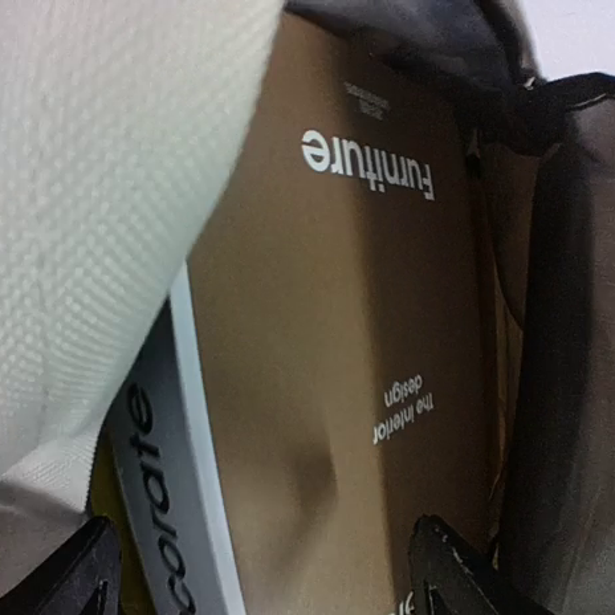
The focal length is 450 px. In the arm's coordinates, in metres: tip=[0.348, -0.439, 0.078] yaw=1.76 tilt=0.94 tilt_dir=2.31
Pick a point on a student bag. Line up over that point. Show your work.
Student bag: pixel (17, 199)
Spot straight below the gripper: (272, 538)
Offset right in the picture ≈ -0.053 m
Offset up in the picture ≈ 0.066 m
Picture right, in the arm's axes = (cos(yaw), sin(yaw)) = (cos(1.76), sin(1.76)) = (-0.188, 0.982)
Picture up, in the arm's axes = (-sin(yaw), cos(yaw)) = (-0.982, -0.188)
Move = offset right × picture right + offset up × picture up = -0.053 × (-0.188, 0.982) + 0.066 × (-0.982, -0.188) = (-0.055, -0.064) m
New position = tip + move = (0.348, -0.439) + (-0.055, -0.064) = (0.293, -0.503) m
Distance to move = √((-0.055)² + (-0.064)²) = 0.084 m
Already lined up (within 0.02 m)? 0.084 ≥ 0.02, so no
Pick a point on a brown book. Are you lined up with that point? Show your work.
Brown book: pixel (349, 332)
Spot straight below the gripper: (272, 538)
Offset right in the picture ≈ 0.028 m
Offset up in the picture ≈ 0.046 m
Picture right, in the arm's axes = (cos(yaw), sin(yaw)) = (cos(1.76), sin(1.76)) = (-0.188, 0.982)
Picture up, in the arm's axes = (-sin(yaw), cos(yaw)) = (-0.982, -0.188)
Move = offset right × picture right + offset up × picture up = 0.028 × (-0.188, 0.982) + 0.046 × (-0.982, -0.188) = (-0.050, 0.019) m
New position = tip + move = (0.348, -0.439) + (-0.050, 0.019) = (0.298, -0.420) m
Distance to move = √((-0.050)² + 0.019²) = 0.053 m
Lined up (within 0.02 m)? 0.053 ≥ 0.02, so no
